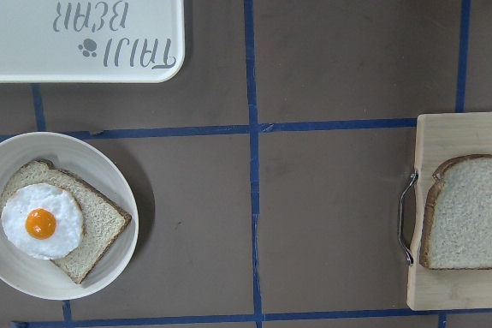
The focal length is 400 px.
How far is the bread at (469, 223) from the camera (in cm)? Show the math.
Actual span ≈ 13.4 cm
Opposite edges: (466, 268), (476, 154)
Span in pixels = √((476 - 466)² + (268 - 154)²) = 114 px
Depth = focal length · actual span / span in pixels = 400 · 13.4 / 114 = 47.0 cm
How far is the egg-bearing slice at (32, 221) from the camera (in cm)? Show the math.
Actual span ≈ 9.4 cm
Opposite edges: (2, 221), (82, 221)
Span in pixels = 82 - 2 = 80 px
Depth = focal length · actual span / span in pixels = 400 · 9.4 / 80 = 47.0 cm
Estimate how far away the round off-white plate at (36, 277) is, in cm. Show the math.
Actual span ≈ 19.7 cm
Opposite edges: (55, 134), (55, 299)
Span in pixels = 299 - 134 = 165 px
Depth = focal length · actual span / span in pixels = 400 · 19.7 / 165 = 47.8 cm
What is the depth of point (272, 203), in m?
0.479
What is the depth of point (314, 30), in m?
0.437
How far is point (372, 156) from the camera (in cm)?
46.8
